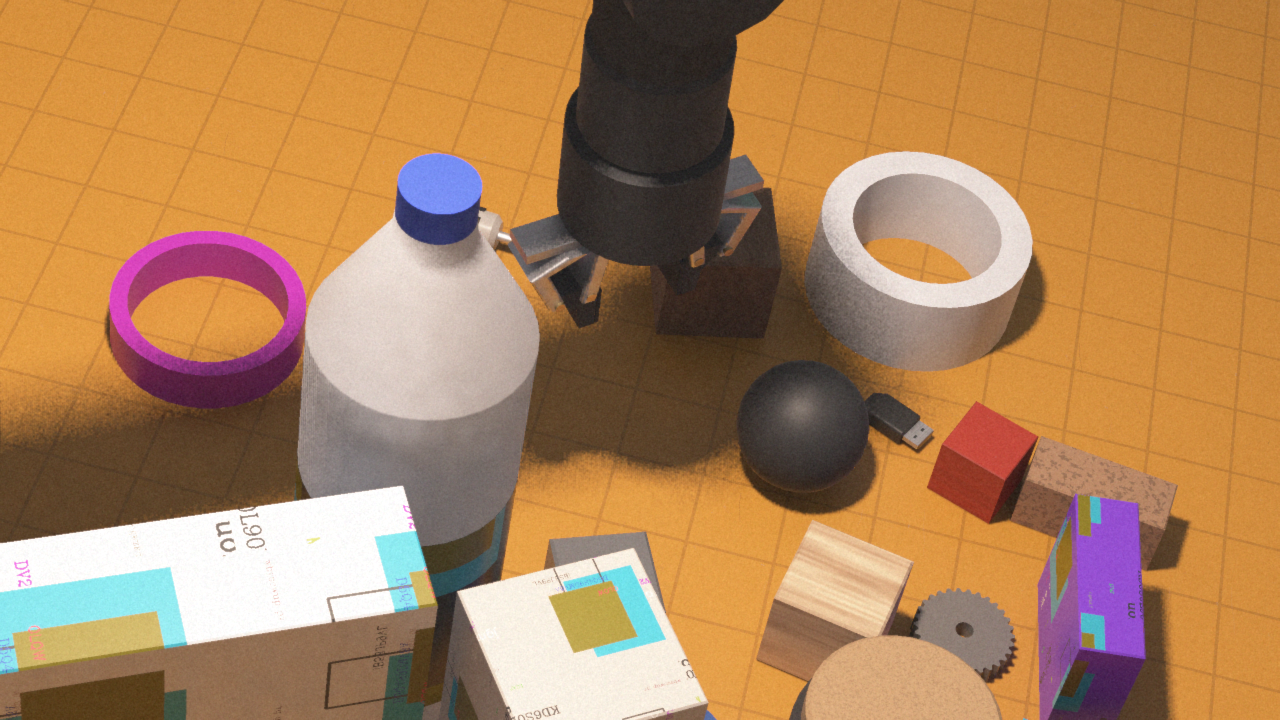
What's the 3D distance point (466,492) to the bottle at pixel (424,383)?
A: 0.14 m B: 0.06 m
B: 0.06 m

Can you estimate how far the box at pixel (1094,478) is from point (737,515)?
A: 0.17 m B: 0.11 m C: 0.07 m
A: 0.17 m

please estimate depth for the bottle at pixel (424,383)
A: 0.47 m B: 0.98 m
B: 0.98 m

